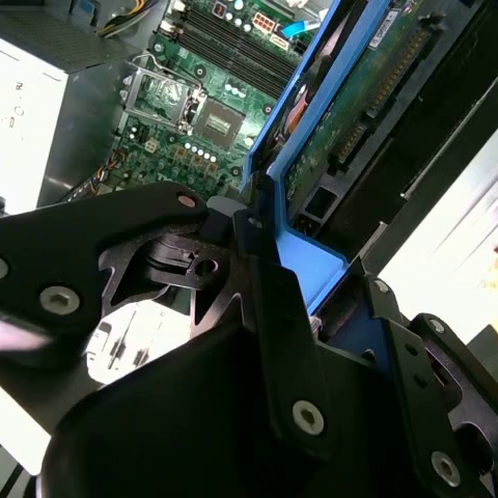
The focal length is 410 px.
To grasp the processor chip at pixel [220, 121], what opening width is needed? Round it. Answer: 4 cm.
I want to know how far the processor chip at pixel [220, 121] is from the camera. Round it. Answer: 42 cm.
